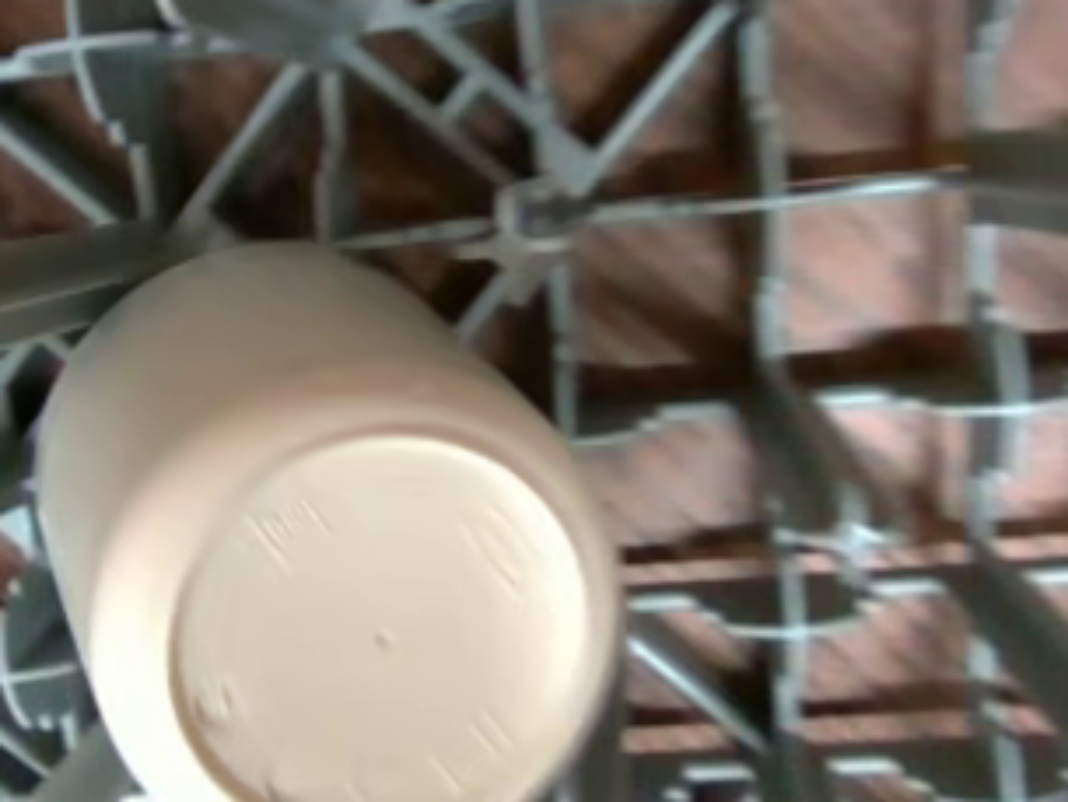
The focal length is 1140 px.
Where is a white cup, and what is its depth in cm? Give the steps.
Location: (330, 551)
Endpoints: (88, 665), (558, 437)
Size in pixels = √((558 - 88)² + (665 - 437)²) = 522 px
Physical size ≈ 5.3 cm
Depth = focal length × physical size / size in pixels = 1140 × 5.3 / 522 = 11.6 cm
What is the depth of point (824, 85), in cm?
20.7
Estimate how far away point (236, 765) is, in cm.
11.7
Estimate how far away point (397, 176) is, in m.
0.210
